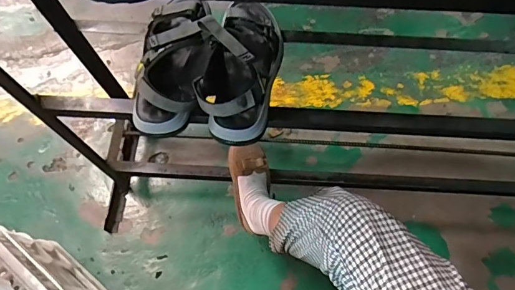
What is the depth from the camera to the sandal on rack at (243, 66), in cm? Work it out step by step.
Edge pixels: (257, 2), (223, 144)
True size across the view ≈ 23.2 cm
Apparent size = sqrt((257 - 223)^2 + (144 - 2)^2) = 146 px
Focal length ≈ 410 px
Distance from the camera = focal length * true size / apparent size = 410 * 23.2 / 146 = 65.2 cm
